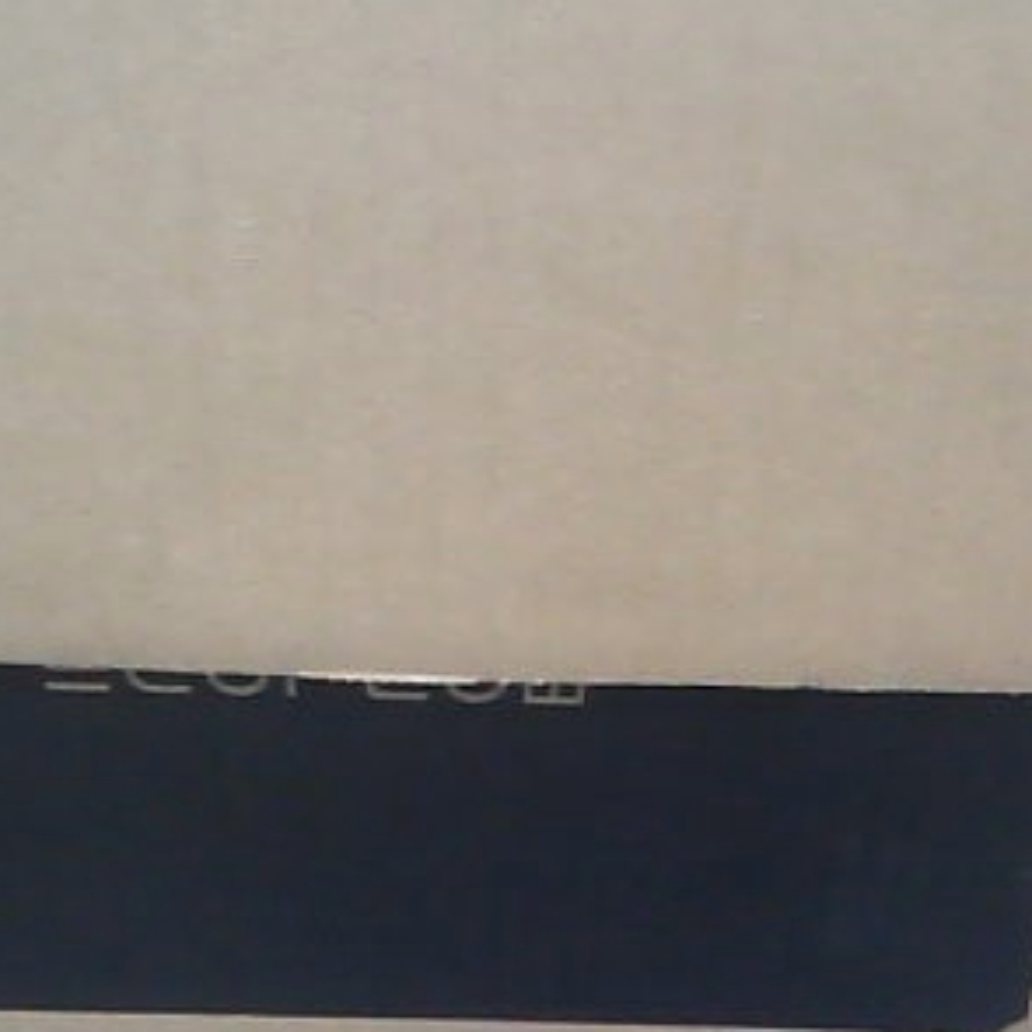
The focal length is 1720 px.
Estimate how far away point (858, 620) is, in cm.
24.7
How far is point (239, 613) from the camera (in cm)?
24.5
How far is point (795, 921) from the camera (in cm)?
29.1
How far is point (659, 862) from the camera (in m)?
0.286
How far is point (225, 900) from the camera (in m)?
0.287
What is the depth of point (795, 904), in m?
0.290
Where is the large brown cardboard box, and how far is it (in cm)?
(239, 554), 24.0 cm
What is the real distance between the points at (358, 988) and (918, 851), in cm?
9.8
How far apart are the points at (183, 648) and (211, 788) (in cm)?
3.6
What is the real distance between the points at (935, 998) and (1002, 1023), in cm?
1.4
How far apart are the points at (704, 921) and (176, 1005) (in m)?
0.093
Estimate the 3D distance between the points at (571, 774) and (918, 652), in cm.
6.0
